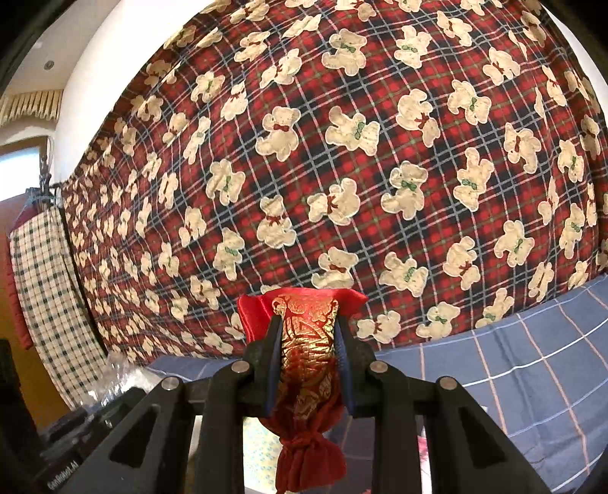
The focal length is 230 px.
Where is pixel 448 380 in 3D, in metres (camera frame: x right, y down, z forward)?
(0.051, 0.043, 0.064)

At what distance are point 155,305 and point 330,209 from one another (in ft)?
1.543

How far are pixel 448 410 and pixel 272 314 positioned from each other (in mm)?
96

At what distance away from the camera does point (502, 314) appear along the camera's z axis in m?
0.272

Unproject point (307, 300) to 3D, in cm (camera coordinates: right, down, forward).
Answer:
(0.0, 1.9, 11.6)

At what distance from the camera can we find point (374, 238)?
0.299 m

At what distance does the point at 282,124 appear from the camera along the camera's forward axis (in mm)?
269

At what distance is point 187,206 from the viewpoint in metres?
0.354

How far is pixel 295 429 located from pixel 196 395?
0.049 metres

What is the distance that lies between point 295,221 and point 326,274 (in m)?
0.088

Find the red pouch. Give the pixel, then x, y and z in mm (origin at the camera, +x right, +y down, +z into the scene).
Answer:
(308, 365), at (1, 45, 95)

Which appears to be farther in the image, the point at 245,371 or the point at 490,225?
the point at 490,225

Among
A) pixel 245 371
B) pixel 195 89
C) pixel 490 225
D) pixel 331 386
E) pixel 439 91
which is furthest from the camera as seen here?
pixel 195 89

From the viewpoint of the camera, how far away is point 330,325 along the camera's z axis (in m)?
0.104

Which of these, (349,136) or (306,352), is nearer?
(306,352)

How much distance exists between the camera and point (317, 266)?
0.332 metres

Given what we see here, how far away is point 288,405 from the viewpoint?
90 mm

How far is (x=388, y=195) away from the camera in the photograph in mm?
275
